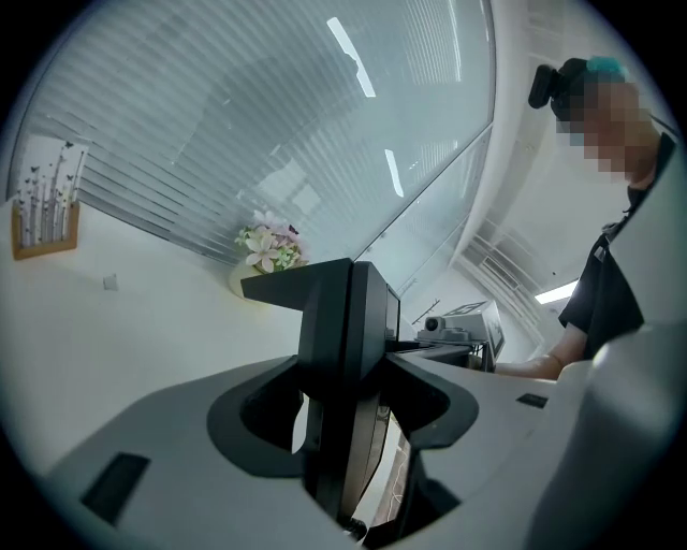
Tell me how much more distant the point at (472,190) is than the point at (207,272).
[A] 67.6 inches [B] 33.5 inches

[B]

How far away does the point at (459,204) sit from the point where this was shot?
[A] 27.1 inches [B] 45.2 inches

[B]

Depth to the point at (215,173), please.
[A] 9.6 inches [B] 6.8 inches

[A]

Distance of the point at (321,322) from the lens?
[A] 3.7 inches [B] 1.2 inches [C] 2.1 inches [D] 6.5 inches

[A]

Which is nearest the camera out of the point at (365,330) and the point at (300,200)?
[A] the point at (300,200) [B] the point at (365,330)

[B]

